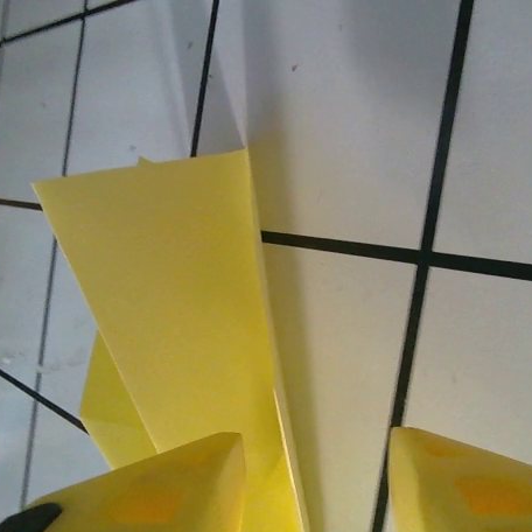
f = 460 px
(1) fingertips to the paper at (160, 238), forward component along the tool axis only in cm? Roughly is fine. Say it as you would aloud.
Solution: five centimetres
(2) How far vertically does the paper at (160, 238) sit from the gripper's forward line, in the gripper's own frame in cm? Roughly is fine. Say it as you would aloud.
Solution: three centimetres up
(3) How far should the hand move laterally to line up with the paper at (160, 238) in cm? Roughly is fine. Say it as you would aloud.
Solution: four centimetres to the left
